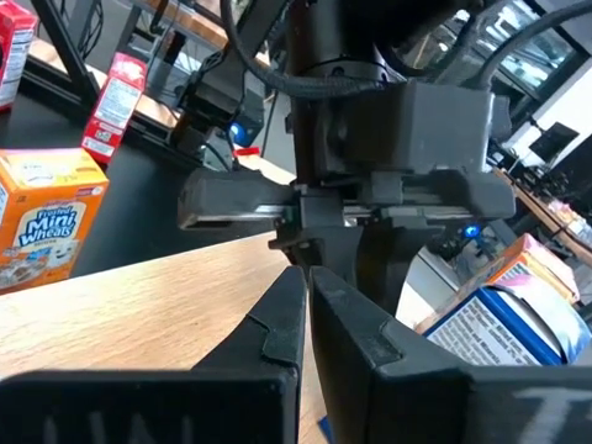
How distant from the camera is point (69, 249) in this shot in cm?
33.2

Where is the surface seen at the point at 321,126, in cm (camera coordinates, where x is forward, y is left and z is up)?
(20.1, -1.2, 4.8)

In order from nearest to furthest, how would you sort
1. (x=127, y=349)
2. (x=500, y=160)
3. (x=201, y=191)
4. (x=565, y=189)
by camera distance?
(x=201, y=191) < (x=127, y=349) < (x=565, y=189) < (x=500, y=160)

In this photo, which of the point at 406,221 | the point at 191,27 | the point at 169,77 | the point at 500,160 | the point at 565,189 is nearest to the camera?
the point at 406,221

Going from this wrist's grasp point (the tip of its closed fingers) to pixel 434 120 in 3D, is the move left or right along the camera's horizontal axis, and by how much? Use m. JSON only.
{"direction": "right", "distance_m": 0.049}

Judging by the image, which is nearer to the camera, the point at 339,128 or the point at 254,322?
the point at 254,322

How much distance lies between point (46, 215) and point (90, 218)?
42 millimetres

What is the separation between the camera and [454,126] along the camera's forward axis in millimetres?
163

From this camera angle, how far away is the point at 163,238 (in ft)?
1.566

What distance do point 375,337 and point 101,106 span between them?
490 millimetres

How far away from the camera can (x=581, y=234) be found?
3.147 m

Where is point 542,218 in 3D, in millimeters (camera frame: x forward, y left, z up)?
(3201, -1913, 26)

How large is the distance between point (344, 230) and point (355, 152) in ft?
0.130

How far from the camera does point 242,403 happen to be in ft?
0.112

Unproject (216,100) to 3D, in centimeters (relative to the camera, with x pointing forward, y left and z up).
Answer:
(56.2, 11.3, 17.3)

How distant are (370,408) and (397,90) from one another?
13.0 centimetres

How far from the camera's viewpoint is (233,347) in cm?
6.4

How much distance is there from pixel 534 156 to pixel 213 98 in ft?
13.456

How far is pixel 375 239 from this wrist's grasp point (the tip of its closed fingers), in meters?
0.116

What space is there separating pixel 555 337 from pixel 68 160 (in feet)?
1.043

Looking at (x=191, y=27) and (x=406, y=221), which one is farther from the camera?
(x=191, y=27)

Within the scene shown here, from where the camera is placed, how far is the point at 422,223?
217mm

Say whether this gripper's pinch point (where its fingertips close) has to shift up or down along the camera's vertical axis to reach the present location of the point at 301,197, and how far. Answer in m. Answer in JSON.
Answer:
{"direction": "up", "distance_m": 0.029}

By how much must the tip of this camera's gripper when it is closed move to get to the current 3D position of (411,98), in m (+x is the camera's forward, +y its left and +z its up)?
(0.045, -0.039, 0.065)

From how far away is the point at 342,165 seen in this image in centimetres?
19.7

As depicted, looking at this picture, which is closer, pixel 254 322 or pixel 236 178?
pixel 254 322

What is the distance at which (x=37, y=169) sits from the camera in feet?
0.875
